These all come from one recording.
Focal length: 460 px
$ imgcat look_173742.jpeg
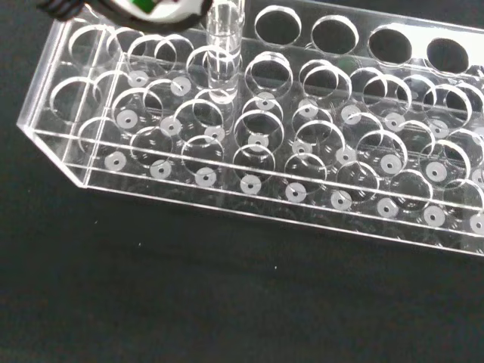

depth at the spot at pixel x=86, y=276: 22.8 cm
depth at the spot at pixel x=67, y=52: 18.7 cm
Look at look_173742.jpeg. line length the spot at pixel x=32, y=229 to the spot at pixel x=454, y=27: 21.7 cm
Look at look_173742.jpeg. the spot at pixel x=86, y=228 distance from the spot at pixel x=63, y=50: 9.1 cm
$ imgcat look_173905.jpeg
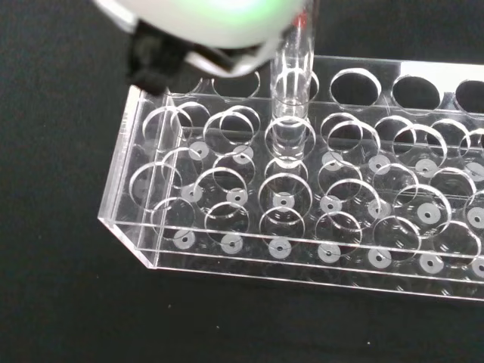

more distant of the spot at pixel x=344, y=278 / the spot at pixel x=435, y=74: the spot at pixel x=344, y=278
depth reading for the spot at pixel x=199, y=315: 21.9 cm
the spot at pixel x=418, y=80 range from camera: 26.8 cm
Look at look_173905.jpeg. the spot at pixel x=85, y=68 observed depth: 28.0 cm
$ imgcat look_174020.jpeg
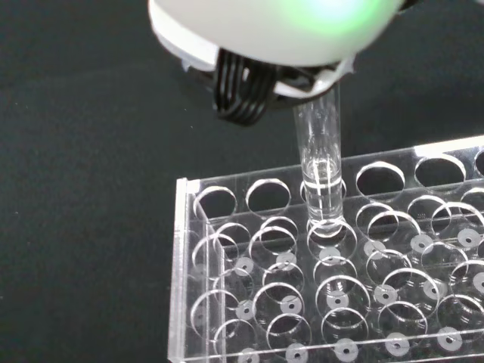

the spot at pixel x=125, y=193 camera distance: 30.9 cm
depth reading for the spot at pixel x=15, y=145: 35.6 cm
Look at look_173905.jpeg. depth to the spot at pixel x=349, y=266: 22.2 cm
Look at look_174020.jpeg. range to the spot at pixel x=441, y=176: 27.1 cm
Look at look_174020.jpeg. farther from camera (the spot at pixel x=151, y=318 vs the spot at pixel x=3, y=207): the spot at pixel x=3, y=207
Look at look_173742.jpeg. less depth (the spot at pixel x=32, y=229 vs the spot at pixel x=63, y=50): the spot at pixel x=63, y=50
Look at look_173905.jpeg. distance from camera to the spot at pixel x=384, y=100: 18.4 cm
